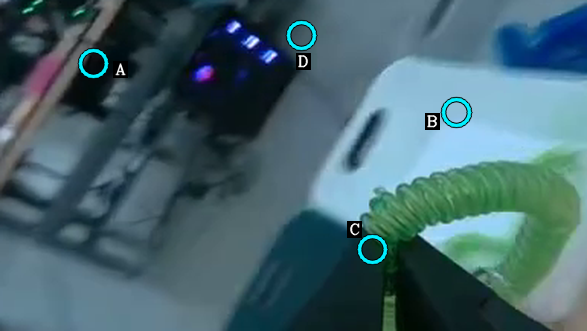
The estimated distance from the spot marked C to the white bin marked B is 0.32 meters.
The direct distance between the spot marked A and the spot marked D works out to 1.05 meters.
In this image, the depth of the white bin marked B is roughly 0.39 meters.
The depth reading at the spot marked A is 2.43 meters.
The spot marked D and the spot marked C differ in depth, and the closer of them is the spot marked C.
